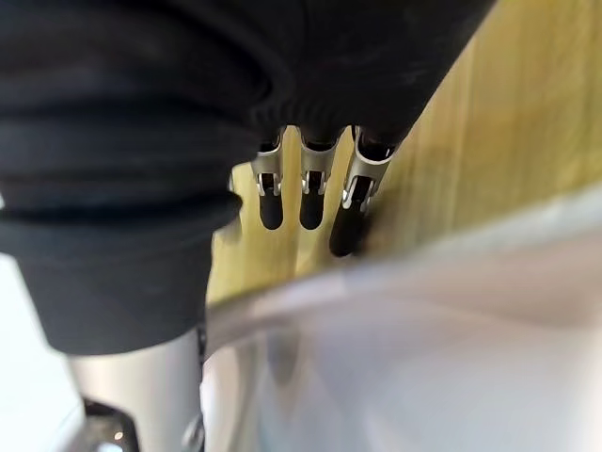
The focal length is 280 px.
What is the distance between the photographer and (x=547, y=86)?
0.077m

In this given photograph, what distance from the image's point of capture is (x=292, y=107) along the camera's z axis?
65 mm

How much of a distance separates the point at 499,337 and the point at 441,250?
0.111 ft

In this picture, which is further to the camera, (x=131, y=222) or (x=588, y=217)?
(x=588, y=217)

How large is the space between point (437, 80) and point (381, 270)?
0.080 m

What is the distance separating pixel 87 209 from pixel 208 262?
0.080 feet

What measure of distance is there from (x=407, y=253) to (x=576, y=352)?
0.187 feet

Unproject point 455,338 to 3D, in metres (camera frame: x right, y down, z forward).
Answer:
(0.060, 0.038, 0.104)

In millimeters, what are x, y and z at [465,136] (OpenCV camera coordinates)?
(56, -32, 92)

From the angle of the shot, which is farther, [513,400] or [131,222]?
[513,400]

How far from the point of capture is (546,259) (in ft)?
0.284

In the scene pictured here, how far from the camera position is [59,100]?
3.6cm

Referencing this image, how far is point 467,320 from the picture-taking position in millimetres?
102

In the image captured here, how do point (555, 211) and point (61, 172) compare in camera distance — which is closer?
point (61, 172)

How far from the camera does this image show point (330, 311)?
5.38 inches

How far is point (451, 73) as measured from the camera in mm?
92

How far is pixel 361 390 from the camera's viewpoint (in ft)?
0.408

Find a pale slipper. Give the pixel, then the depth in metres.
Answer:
[423, 358], 0.111 metres
